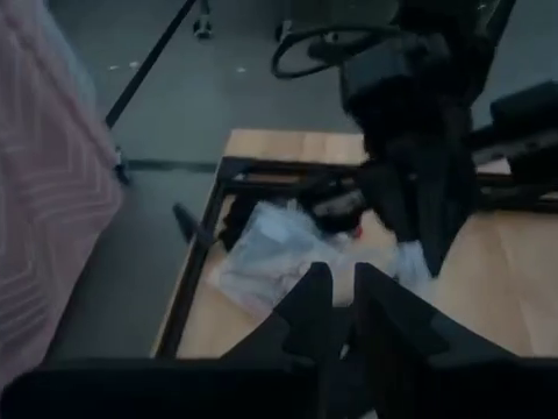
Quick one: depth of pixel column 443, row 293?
0.53m

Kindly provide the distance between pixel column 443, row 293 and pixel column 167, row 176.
1.50m

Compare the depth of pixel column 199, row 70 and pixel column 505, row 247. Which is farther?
pixel column 199, row 70

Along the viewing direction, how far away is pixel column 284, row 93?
2.23m

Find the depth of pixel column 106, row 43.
2.78m

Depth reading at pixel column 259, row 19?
2.92m

